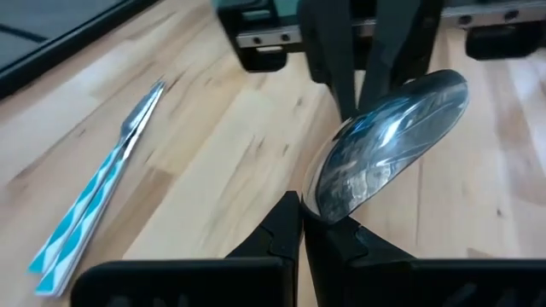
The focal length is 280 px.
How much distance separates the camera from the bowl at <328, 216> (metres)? 0.077
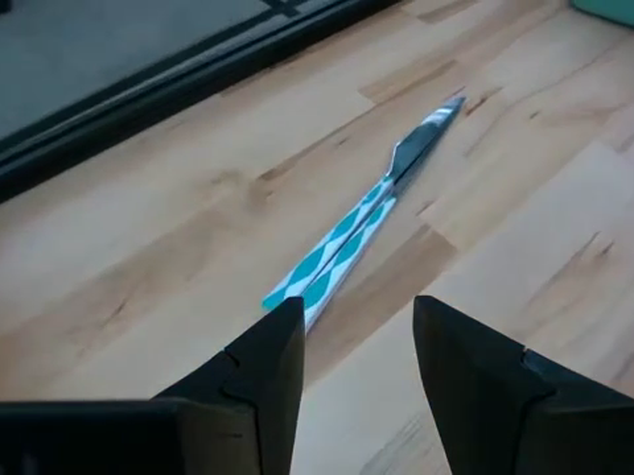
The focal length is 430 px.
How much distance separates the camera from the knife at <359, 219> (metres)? 0.263
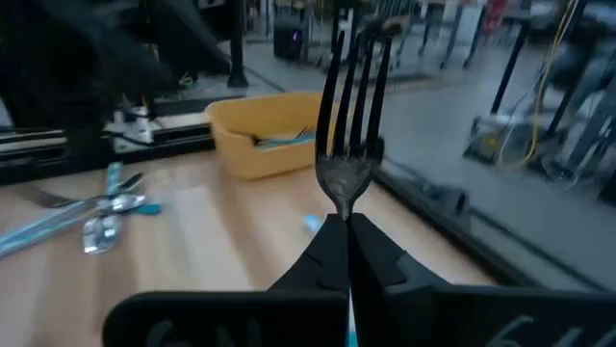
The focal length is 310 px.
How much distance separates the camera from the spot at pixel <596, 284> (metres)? 1.403
